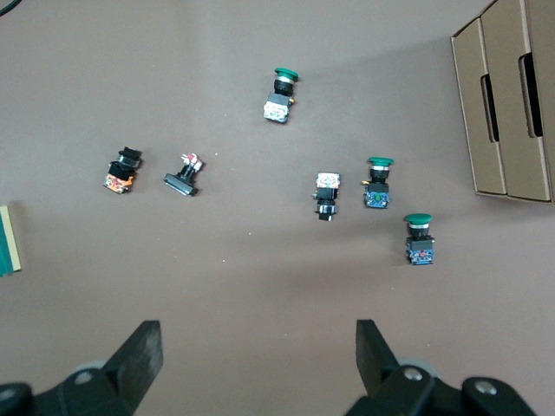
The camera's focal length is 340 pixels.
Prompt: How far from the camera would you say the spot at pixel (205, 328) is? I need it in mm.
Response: 604 millimetres

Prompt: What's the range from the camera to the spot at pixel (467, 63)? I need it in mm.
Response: 473 millimetres

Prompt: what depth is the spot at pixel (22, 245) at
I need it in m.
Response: 0.618 metres

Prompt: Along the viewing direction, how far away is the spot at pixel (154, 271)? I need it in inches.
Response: 23.6 inches

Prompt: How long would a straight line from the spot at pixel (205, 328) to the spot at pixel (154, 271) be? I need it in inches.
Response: 5.4 inches

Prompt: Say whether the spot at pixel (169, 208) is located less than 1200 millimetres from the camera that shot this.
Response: yes

